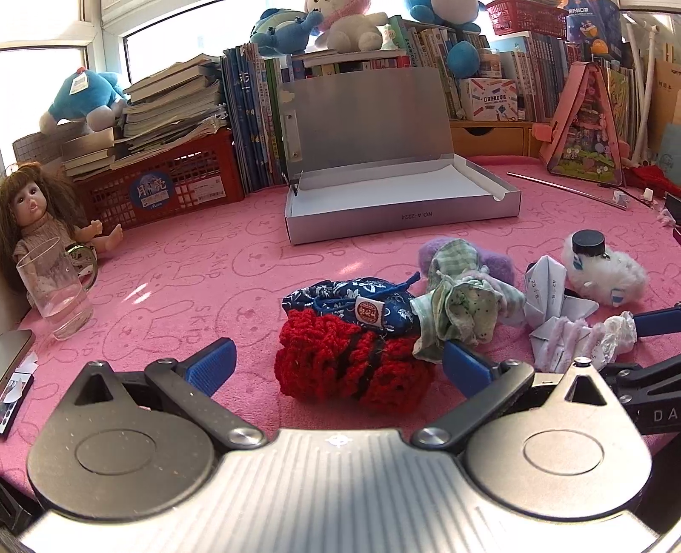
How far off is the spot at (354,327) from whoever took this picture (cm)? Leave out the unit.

17.2

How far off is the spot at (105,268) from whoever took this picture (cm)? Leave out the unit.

41.1

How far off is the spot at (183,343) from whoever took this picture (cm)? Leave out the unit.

24.4

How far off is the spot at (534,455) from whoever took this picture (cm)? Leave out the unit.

4.7

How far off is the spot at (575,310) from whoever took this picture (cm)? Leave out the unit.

18.0

